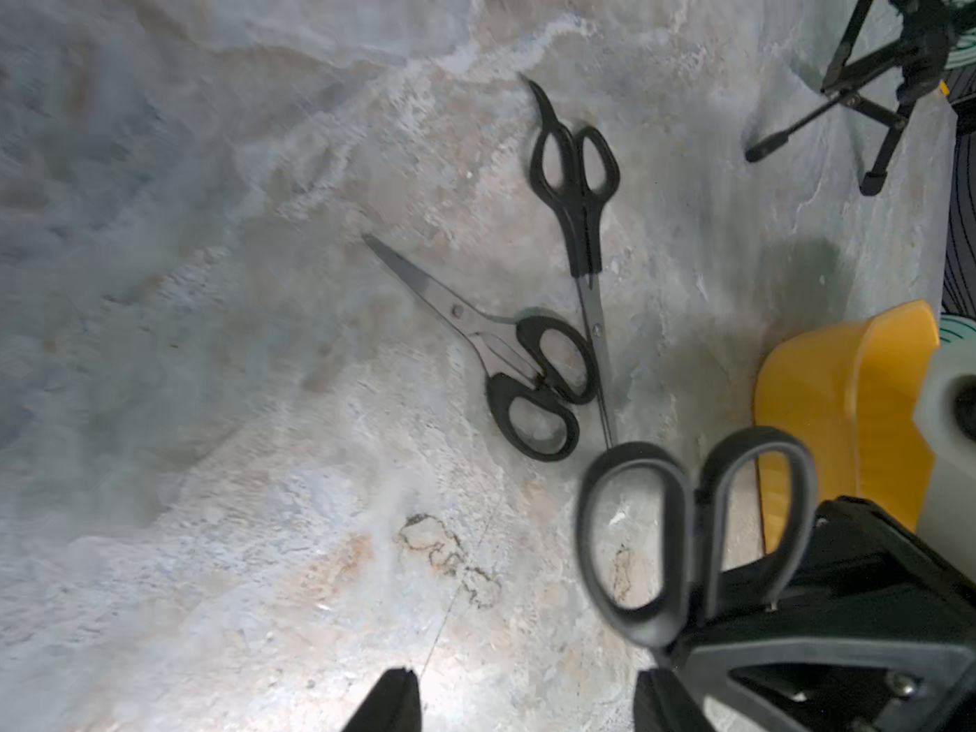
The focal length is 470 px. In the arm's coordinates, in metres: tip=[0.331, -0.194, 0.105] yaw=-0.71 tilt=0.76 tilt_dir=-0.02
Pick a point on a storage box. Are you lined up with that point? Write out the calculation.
Storage box: at (845, 407)
Spot straight below the gripper: (372, 570)
Error right in the picture: about 0.247 m
Error up in the picture: about 0.058 m
Picture right, in the arm's axes = (cos(yaw), sin(yaw)) = (cos(-0.71), sin(-0.71)) = (0.758, -0.652)
Picture up, in the arm's axes = (-sin(yaw), cos(yaw)) = (0.652, 0.758)
Move = error right * picture right + error up * picture up = 0.247 * (0.758, -0.652) + 0.058 * (0.652, 0.758) = (0.225, -0.117) m
New position = tip + move = (0.331, -0.194) + (0.225, -0.117) = (0.556, -0.311) m
Distance to move = sqrt(0.225^2 + (-0.117)^2) = 0.254 m
Lined up (within 0.02 m)? 0.254 >= 0.02, so no
